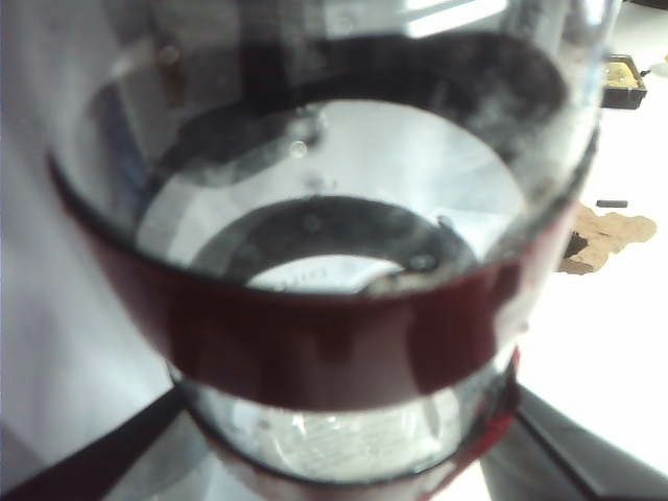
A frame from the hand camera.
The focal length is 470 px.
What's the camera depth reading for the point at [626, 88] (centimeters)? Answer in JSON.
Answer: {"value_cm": 35.2}
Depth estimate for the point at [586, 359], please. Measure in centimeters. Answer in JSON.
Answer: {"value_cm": 20.6}
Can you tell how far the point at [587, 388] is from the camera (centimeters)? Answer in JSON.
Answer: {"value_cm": 19.7}
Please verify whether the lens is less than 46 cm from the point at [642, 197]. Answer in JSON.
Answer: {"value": true}
